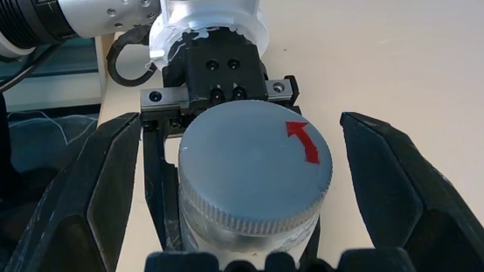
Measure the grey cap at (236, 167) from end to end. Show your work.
Real size ≈ 4.7 cm
Opposite edges: (179, 167), (331, 167)
Size in pixels = 331 - 179 = 152 px
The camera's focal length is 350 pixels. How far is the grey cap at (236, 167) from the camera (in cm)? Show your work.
Distance = focal length · real size / size in pixels = 350 · 4.7 / 152 = 10.8 cm
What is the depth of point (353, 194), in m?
0.303
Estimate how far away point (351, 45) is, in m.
0.466
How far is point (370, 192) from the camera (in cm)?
9.8
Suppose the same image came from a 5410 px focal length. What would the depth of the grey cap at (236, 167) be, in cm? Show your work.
Distance = focal length · real size / size in pixels = 5410 · 4.7 / 152 = 167.3 cm
